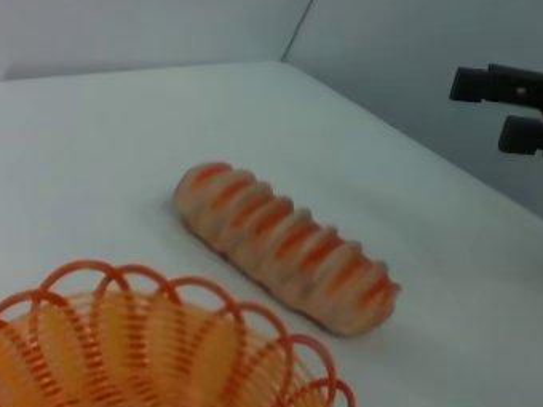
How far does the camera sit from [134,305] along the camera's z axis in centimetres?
39.7

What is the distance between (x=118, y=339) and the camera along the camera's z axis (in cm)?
39.3

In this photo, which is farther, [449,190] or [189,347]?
[449,190]

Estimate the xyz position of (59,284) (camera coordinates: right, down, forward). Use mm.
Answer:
(-99, 38, 453)

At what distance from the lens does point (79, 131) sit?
2.005ft

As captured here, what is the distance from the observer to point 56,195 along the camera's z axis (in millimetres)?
527

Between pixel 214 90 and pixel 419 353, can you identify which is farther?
pixel 214 90

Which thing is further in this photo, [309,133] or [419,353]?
[309,133]

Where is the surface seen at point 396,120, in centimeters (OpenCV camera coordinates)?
(12.0, -8.0, 94.4)

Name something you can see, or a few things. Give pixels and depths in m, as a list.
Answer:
- long bread (286, 246): 0.528 m

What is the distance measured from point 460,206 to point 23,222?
42.3cm

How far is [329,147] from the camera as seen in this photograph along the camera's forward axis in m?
0.792

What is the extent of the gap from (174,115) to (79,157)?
0.456 feet

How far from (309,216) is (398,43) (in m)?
0.409

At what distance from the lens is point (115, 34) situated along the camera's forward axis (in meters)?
0.695

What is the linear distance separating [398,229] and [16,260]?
32.4cm

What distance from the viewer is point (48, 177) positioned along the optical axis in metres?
0.542

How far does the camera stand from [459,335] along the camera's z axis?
0.594 meters
